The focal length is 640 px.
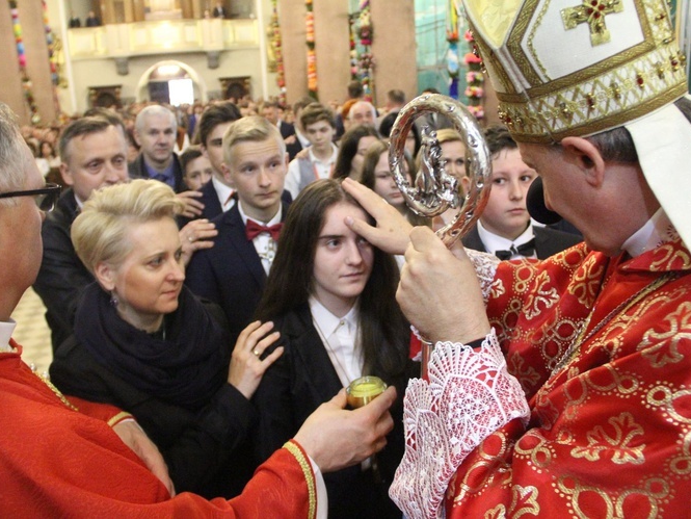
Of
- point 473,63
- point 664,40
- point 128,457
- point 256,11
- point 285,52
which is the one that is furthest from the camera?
point 256,11

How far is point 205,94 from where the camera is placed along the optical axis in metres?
28.5

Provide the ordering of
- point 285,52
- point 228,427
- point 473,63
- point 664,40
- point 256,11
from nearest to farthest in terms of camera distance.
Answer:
point 664,40 → point 228,427 → point 473,63 → point 285,52 → point 256,11

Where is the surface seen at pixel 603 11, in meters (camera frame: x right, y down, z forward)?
(0.42, -0.41, 1.05)

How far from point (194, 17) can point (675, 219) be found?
30583mm

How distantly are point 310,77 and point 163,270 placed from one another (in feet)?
40.6

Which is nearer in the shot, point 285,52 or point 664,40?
point 664,40

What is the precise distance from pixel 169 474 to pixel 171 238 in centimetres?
77

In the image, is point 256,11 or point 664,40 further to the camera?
point 256,11

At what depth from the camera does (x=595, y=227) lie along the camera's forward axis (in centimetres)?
112

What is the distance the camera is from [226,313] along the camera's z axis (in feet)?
9.65

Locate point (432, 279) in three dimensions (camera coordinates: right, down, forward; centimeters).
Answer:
(16, 4, 117)

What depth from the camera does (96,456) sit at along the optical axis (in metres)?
1.17

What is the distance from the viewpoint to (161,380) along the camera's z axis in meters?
2.03

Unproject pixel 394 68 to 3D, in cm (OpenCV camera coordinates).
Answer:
(81, -316, 1059)

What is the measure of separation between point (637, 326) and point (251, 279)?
83.4 inches

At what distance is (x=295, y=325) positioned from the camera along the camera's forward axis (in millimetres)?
2164

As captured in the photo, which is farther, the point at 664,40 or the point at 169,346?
the point at 169,346

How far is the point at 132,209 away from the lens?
2124 millimetres

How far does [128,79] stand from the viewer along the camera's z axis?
28664 millimetres

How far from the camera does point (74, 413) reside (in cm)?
122

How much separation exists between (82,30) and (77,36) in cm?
37

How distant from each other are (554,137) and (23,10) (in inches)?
670
